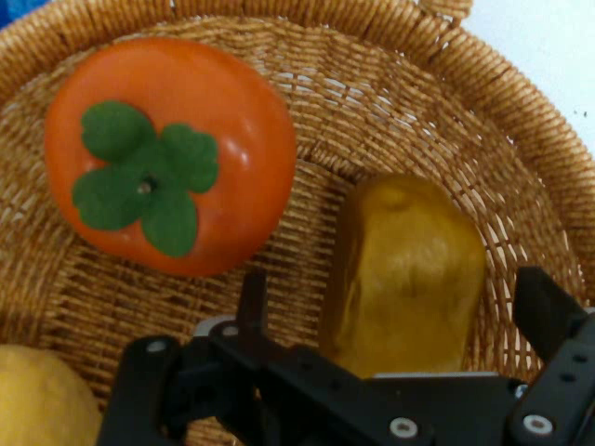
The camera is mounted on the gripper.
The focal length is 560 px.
Find the wicker basket. Give the pixel, then the depth in centimetres.
[521, 103], 18.8 cm

Point to the brownish-yellow vegetable.
[405, 269]

how far the persimmon seen at [172, 153] from point [418, 367]
10.8 cm

